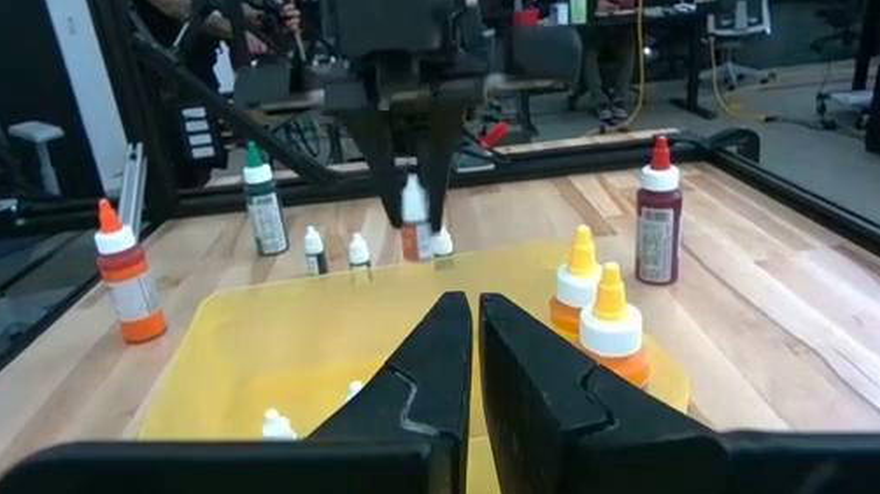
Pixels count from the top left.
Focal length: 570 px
Before I do anything, I need to know how wide the small bottle at (660, 193) is. In millimetres, please. Format: JSON
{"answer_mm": 33}
how far away is the orange bottle at (612, 342) from the camera in this shot
In millimetres, please. Format: JSON
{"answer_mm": 249}
Distance of the small bottle at (660, 193) from the lens in millimetres? Format: JSON
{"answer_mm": 443}
What length does the small bottle at (660, 193) have in millimetres? Format: JSON
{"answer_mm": 118}
